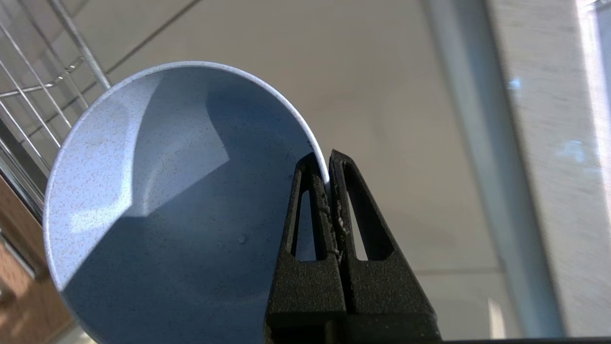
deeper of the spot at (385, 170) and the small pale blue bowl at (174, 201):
spot at (385, 170)
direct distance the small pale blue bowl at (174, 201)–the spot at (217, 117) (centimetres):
5.4
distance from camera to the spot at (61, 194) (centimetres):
13.9
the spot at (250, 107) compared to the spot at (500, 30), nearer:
spot at (250, 107)
